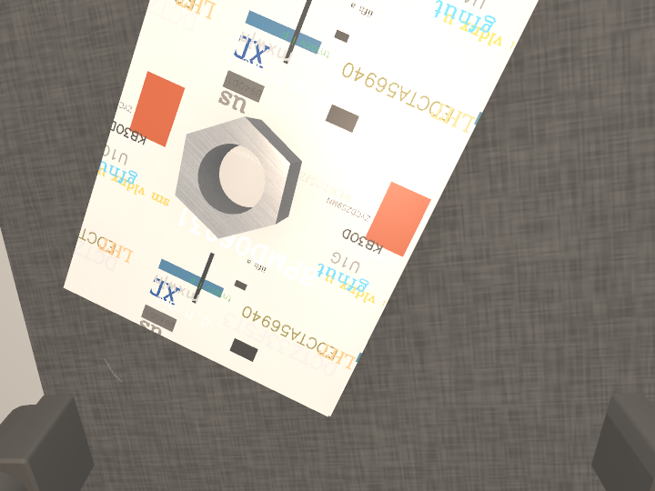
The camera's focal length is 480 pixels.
Which object lies further away from the lens, the book at x=356, y=191 or point x=111, y=416?

point x=111, y=416

Which object lies further away from the lens, point x=287, y=355 or point x=498, y=3?

point x=287, y=355

Measure the straight-line distance from point x=141, y=112 to the nut at x=209, y=189. I need it in inches. Round it.

2 inches

Tell me the distance from the camera to the nut at x=209, y=189. I need it in inches. Round it.

7 inches

Estimate depth: point x=390, y=111. I need it in inches. Round it.

7 inches

From the camera's point of view, is point x=507, y=141 more than 3 inches away?

yes

Where along the depth axis is point x=141, y=112, counting from the camera? I need it in inches. Round it.

7 inches

